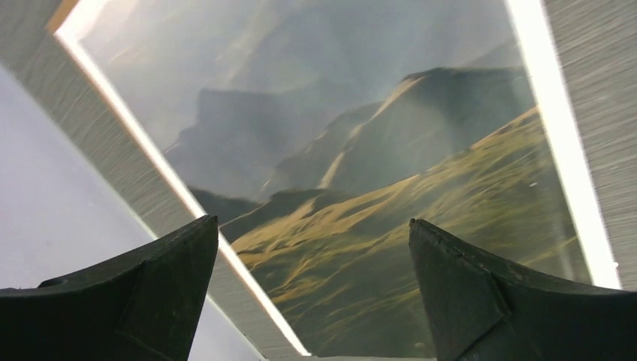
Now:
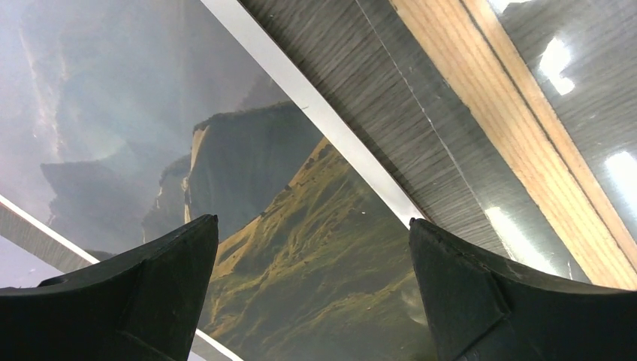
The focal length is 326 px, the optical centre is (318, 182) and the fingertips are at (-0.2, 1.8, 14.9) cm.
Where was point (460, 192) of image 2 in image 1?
[633, 180]
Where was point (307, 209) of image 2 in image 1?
[475, 174]
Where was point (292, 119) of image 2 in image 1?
[515, 84]
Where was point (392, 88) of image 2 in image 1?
[622, 72]
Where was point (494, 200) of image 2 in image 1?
out of view
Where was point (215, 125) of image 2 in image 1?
[430, 77]
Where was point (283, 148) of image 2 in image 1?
[488, 110]
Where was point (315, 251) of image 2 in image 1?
[456, 218]
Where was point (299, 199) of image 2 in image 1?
[472, 163]
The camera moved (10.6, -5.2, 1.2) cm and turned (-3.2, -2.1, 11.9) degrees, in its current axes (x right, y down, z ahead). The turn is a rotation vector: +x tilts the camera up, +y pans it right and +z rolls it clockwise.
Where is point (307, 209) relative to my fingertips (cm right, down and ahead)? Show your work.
Match in image 1: (475, 174)
Lens distortion: small
Without the rotation = (475, 174) rotated by (3.2, 2.1, -11.9) degrees = (484, 121)
Parallax in x = 484 - 307 = 177 px
Pixels from centre = 484 - 318 = 166 px
Depth = (focal length · move right - pixels from centre · move ahead) / parallax = (326 · 10.6 - 166 · 1.2) / 177 = (3455.6 - 199.2) / 177 = 3256.4 / 177 = 18.4 cm
Right of the camera = (x - centre x) · depth / focal length = (307 - 318) · 18.4 / 326 = -0.6 cm
Down from the camera = (y - centre y) · depth / focal length = (209 - 182) · 18.4 / 326 = 1.5 cm
Offset = (right, down, depth) - fingertips = (-0.6, 1.5, 18.4) - (-0.2, 1.8, 14.9) = (-0.4, -0.3, 3.5) cm
Would closing now pinch that exact spot? no
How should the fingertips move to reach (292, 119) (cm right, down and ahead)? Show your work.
Match in image 1: (515, 84)
Lens distortion: small
Without the rotation = (515, 84) rotated by (3.2, 2.1, -11.9) degrees = (509, 20)
Parallax in x = 509 - 292 = 217 px
Pixels from centre = 509 - 318 = 191 px
Depth = (focal length · move right - pixels from centre · move ahead) / parallax = (326 · 10.6 - 191 · 1.2) / 217 = (3455.6 - 229.2) / 217 = 3226.4 / 217 = 14.9 cm
Right of the camera = (x - centre x) · depth / focal length = (292 - 318) · 14.9 / 326 = -1.2 cm
Down from the camera = (y - centre y) · depth / focal length = (119 - 182) · 14.9 / 326 = -2.9 cm
Offset = (right, down, depth) - fingertips = (-1.2, -2.9, 14.9) - (-0.2, 1.8, 14.9) = (-1.0, -4.7, 0.0) cm
Would closing now pinch that exact spot? no
